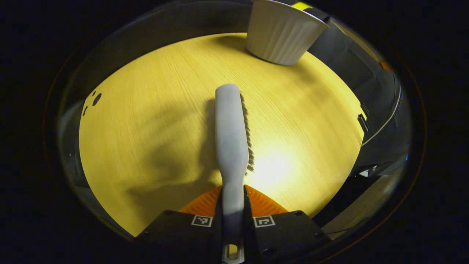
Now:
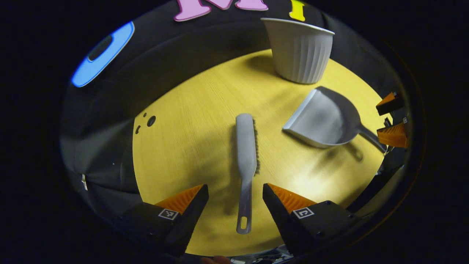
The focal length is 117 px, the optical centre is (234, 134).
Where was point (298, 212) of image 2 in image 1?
on the gripper
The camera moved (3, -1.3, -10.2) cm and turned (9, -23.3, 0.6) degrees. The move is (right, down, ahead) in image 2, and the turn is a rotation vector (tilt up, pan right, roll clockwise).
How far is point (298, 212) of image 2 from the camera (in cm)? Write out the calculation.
In image 1: it moves with the camera, so can't triangulate
Depth ≈ 6.2 cm
